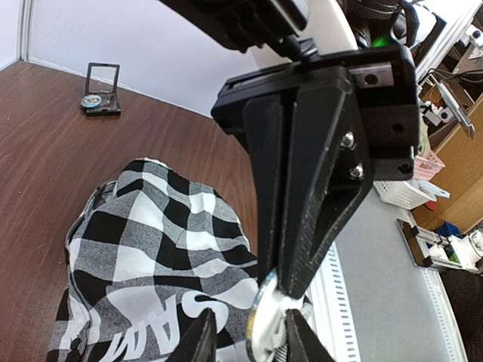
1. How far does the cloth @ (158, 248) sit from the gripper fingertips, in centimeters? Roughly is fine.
around 17 cm
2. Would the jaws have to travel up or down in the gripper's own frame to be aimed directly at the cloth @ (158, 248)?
down
